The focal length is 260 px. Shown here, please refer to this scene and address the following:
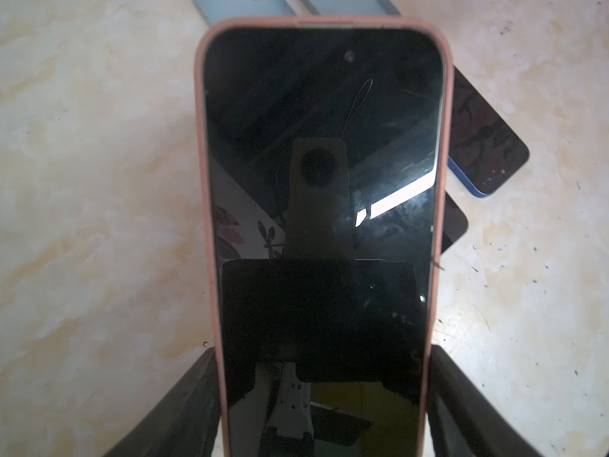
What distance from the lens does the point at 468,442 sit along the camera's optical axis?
6.4cm

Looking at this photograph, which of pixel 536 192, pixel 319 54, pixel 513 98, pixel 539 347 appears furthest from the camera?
pixel 513 98

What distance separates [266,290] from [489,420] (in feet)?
0.21

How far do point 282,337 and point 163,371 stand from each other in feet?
0.46

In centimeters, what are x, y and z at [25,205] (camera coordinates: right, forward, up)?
(-20.8, 20.4, 1.6)

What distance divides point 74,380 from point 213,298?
16.9 centimetres

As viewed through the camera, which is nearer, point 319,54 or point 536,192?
point 319,54

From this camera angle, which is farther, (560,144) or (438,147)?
(560,144)

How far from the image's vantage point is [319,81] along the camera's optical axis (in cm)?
6.9

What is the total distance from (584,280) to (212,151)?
0.30 metres

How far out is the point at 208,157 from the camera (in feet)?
0.25

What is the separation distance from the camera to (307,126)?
0.07 metres

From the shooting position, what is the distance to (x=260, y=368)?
0.09 metres

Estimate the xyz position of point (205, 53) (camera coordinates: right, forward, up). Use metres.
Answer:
(-0.027, 0.069, 0.044)

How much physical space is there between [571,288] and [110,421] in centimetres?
35.0

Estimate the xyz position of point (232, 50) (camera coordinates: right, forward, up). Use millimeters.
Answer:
(-19, 69, 45)

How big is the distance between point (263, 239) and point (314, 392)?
0.05 meters

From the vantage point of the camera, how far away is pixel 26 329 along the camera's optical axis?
18.5 centimetres

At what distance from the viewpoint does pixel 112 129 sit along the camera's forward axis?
220mm

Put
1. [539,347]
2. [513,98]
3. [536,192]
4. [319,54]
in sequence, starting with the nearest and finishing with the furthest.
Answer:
1. [319,54]
2. [539,347]
3. [536,192]
4. [513,98]

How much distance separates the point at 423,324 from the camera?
0.08 meters

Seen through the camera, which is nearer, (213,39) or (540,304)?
(213,39)

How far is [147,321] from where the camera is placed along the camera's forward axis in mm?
187
